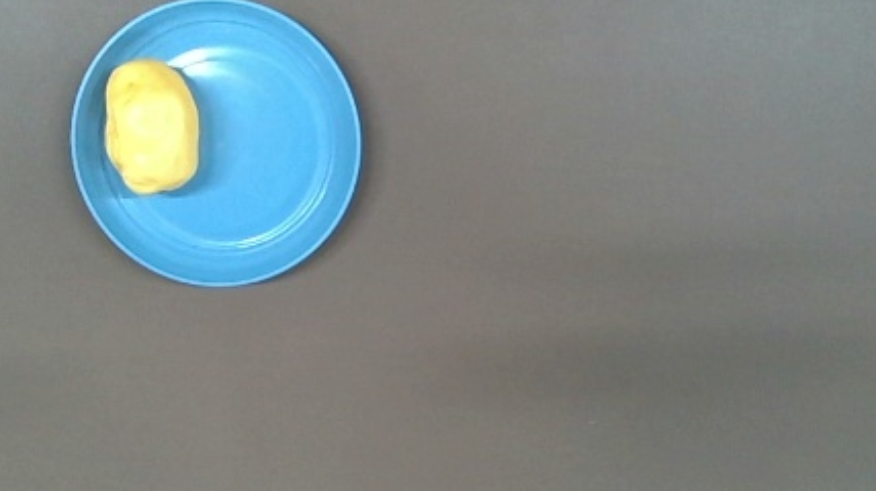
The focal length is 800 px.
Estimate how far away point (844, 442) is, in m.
0.603
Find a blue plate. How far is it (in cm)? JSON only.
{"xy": [273, 185], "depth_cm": 56.2}
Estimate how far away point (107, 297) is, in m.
0.584
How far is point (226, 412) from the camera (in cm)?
59.9
